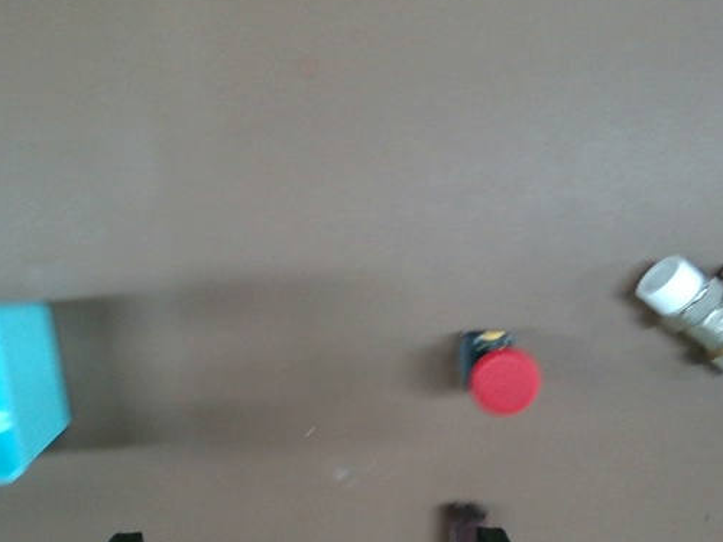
If the goal is to get the red button near (506,375) nearer the photo's vertical midline, should I tap its right or left side?
A) left
B) right
B
To tow the red button near (506,375) toward the nearer side edge of the picture, do you pull it right?
A) no
B) yes
B
